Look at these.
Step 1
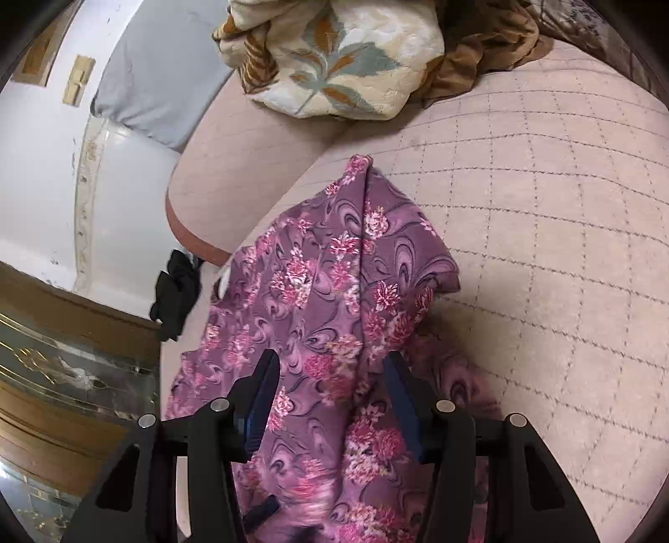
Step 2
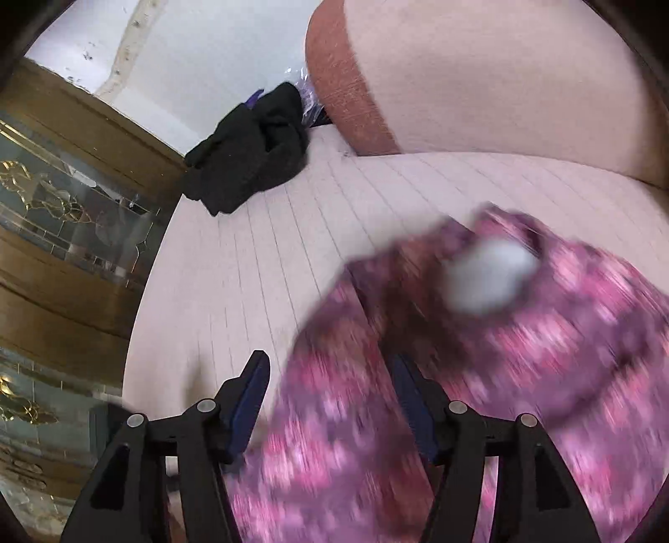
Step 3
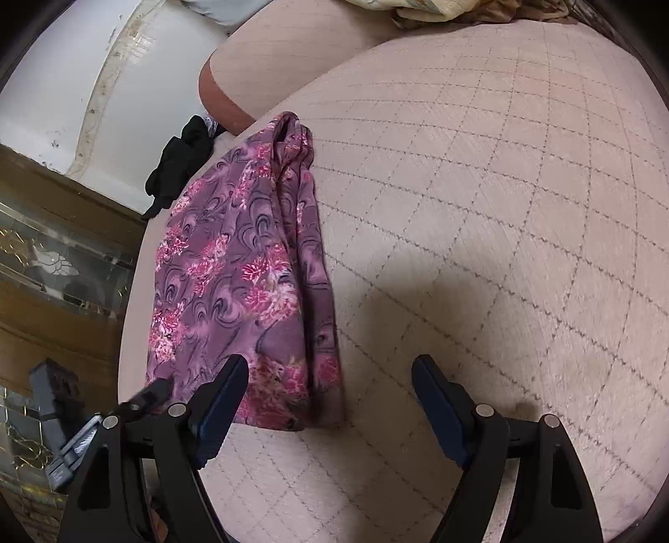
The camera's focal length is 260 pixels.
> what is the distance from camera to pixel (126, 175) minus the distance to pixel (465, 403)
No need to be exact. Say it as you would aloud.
Seventy-nine centimetres.
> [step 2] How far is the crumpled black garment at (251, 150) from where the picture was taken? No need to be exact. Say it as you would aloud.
Thirty-three centimetres.
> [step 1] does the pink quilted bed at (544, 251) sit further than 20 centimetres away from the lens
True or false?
False.
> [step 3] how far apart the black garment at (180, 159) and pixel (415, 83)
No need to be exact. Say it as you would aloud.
Fifty-five centimetres.
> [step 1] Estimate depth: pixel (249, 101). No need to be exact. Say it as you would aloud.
Thirty-one centimetres.
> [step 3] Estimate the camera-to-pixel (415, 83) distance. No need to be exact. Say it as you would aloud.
Eighteen centimetres.
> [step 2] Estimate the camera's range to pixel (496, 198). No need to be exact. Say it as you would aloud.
Twenty-two centimetres.
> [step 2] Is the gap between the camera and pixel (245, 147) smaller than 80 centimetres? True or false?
True.
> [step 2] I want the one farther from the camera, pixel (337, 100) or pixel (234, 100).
Pixel (234, 100).
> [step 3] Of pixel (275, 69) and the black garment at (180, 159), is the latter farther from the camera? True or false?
True.
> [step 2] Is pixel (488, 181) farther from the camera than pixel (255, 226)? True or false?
False.
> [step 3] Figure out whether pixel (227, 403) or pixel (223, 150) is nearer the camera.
Pixel (227, 403).
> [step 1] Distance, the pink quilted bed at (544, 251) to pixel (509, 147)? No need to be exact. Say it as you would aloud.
Nine centimetres.
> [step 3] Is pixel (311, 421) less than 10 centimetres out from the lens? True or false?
False.
